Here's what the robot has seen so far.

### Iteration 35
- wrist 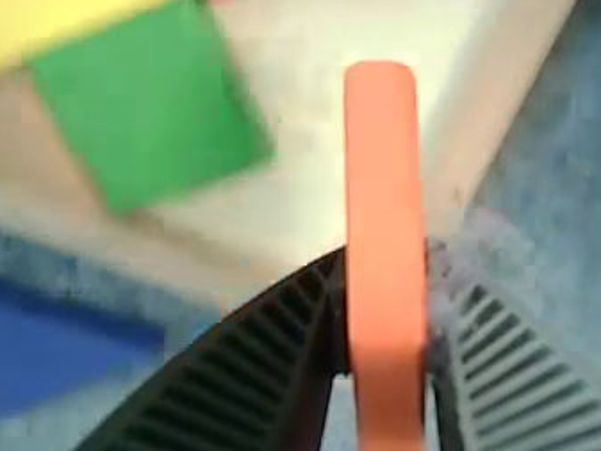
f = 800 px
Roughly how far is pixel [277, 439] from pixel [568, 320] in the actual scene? 10.2cm

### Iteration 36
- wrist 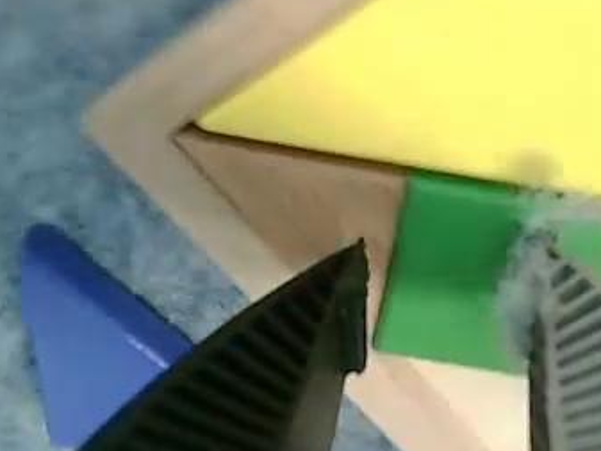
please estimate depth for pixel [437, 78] 10.6cm
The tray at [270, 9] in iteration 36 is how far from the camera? 10.5cm
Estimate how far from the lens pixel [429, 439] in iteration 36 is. 14.7cm
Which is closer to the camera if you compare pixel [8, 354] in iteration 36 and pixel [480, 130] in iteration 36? Pixel [480, 130] in iteration 36
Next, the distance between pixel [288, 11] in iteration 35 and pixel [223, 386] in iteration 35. 7.6cm
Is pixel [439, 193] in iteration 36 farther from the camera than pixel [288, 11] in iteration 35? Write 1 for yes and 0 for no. 0
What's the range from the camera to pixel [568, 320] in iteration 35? 17.5cm
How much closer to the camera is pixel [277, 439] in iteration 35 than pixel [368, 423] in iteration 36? 6.6cm
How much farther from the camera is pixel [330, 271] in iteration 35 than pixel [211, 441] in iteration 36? 2.9cm
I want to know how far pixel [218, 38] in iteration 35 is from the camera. 14.8cm
